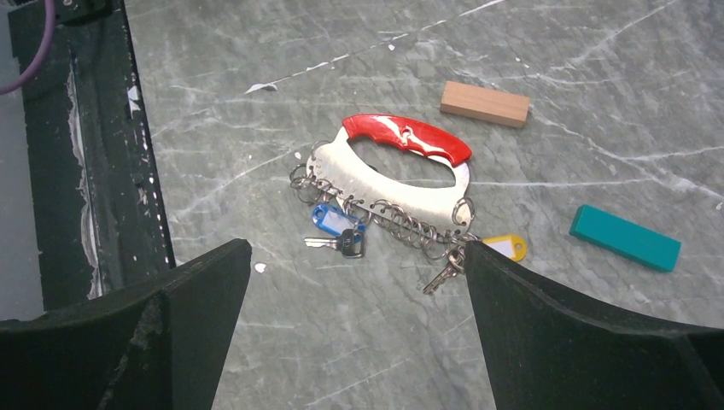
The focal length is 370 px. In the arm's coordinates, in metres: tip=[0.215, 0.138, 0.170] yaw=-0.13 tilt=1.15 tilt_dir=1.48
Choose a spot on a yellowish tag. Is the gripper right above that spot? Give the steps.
Yellowish tag: at (509, 243)
Where the gripper would land: (379, 280)
Error right in the picture: about 0.108 m
Error up in the picture: about 0.029 m
Picture right, in the arm's axes = (cos(yaw), sin(yaw)) = (cos(-0.13), sin(-0.13)) = (0.992, -0.130)
Picture up, in the arm's axes = (-sin(yaw), cos(yaw)) = (0.130, 0.992)
Move = error right * picture right + error up * picture up = 0.108 * (0.992, -0.130) + 0.029 * (0.130, 0.992) = (0.111, 0.015) m
Target = tip + move = (0.215, 0.138) + (0.111, 0.015) = (0.326, 0.153) m
Length of the move = sqrt(0.111^2 + 0.015^2) = 0.112 m
Lined up (within 0.02 m)? 0.112 >= 0.02, so no
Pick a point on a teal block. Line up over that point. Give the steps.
Teal block: at (604, 230)
Where the gripper would land: (379, 280)
Error right in the picture: about 0.181 m
Error up in the picture: about 0.037 m
Picture right, in the arm's axes = (cos(yaw), sin(yaw)) = (cos(-0.13), sin(-0.13)) = (0.992, -0.130)
Picture up, in the arm's axes = (-sin(yaw), cos(yaw)) = (0.130, 0.992)
Move = error right * picture right + error up * picture up = 0.181 * (0.992, -0.130) + 0.037 * (0.130, 0.992) = (0.184, 0.013) m
Target = tip + move = (0.215, 0.138) + (0.184, 0.013) = (0.399, 0.151) m
Length of the move = sqrt(0.184^2 + 0.013^2) = 0.184 m
Lined up before moving (within 0.02 m)? 0.184 >= 0.02, so no
